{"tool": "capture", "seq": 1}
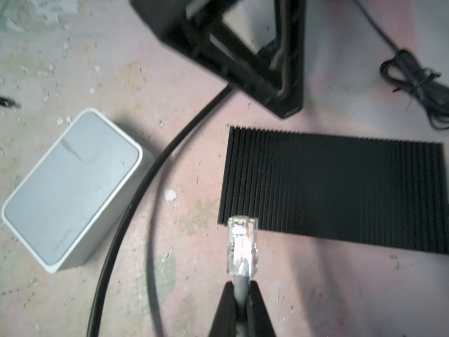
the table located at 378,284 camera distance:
12.8 cm
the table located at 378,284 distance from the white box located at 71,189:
23.4 cm
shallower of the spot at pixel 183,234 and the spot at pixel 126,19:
the spot at pixel 183,234
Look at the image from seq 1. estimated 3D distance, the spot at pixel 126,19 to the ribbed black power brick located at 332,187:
25.4 cm
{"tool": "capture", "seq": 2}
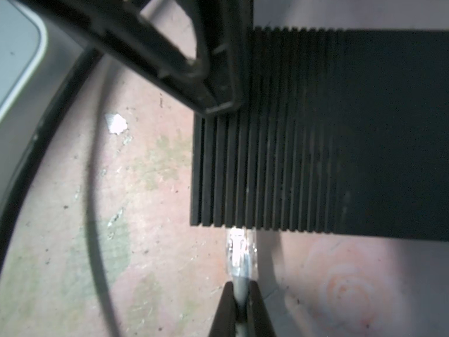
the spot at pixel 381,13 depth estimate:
8.8 cm
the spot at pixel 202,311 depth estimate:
9.8 cm
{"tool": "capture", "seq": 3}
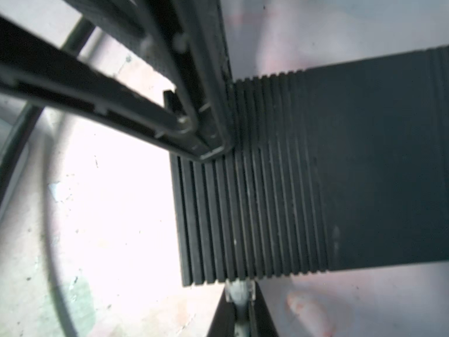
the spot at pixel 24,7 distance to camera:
11.5 cm
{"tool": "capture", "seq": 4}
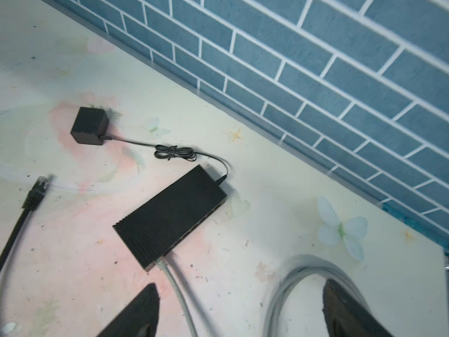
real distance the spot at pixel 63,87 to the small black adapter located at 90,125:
12.4 cm
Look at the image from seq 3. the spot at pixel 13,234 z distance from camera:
11.5 cm
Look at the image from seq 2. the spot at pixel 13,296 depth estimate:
11.3 cm
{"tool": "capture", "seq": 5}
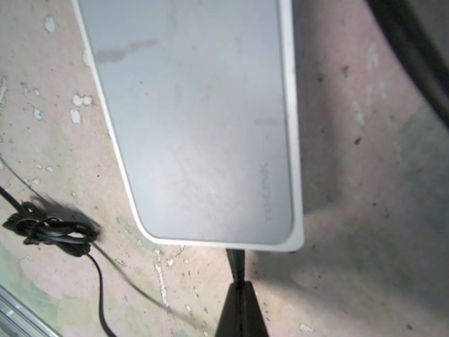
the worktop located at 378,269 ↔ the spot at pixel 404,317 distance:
2.5 cm
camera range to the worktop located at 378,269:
7.7 cm
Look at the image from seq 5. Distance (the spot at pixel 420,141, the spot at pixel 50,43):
16.9 cm
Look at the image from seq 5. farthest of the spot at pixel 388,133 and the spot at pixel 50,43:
the spot at pixel 50,43
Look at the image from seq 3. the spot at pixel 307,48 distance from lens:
9.2 cm
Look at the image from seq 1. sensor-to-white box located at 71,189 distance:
15.8 cm
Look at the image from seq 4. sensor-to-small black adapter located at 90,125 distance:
32.1 cm
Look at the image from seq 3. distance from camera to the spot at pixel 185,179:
7.8 cm
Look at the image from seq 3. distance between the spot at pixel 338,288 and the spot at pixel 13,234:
17.3 cm
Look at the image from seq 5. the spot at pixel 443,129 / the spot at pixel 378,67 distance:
2.8 cm
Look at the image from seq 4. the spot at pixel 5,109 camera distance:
34.1 cm
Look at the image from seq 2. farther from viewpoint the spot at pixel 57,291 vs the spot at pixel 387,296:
the spot at pixel 57,291
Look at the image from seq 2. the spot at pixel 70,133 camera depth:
10.8 cm
